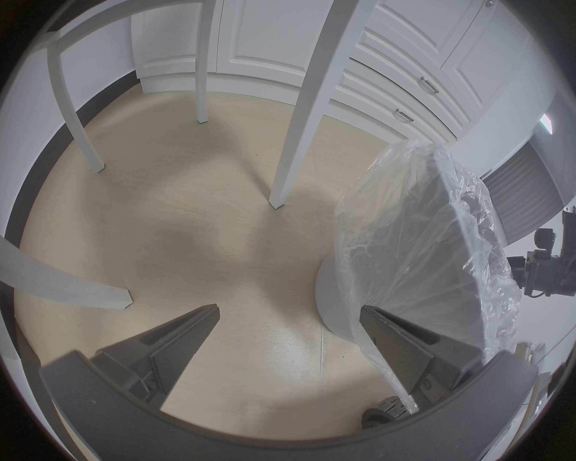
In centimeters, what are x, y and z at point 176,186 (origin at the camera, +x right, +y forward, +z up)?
(-23.1, 27.5, 9.2)

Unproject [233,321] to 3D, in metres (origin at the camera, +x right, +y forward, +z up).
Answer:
(-0.084, 0.211, -0.140)

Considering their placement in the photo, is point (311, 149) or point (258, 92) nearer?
point (311, 149)

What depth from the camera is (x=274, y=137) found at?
1.368 feet

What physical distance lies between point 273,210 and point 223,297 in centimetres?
18.2

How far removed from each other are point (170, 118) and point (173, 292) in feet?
1.720

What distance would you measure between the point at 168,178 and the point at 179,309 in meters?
0.263

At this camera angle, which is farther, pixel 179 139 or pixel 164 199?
pixel 179 139

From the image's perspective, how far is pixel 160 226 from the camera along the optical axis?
235 mm

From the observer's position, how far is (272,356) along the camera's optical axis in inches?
7.98

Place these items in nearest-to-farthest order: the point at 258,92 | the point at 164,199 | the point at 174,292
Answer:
the point at 174,292, the point at 164,199, the point at 258,92

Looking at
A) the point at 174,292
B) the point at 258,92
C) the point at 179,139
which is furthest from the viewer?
the point at 258,92

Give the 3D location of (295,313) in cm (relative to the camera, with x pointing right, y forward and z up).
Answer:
(1.2, 24.0, -13.7)

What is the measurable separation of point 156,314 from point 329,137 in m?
0.668

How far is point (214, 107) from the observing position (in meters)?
0.428

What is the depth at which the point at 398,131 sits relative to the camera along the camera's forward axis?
580 mm

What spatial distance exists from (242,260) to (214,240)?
0.195 ft

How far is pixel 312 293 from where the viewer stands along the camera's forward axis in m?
0.261

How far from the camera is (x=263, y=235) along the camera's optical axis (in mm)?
281

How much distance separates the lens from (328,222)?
334 millimetres

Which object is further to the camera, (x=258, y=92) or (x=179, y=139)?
(x=258, y=92)

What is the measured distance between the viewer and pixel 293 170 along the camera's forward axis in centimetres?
22.4

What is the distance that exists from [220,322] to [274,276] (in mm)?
115
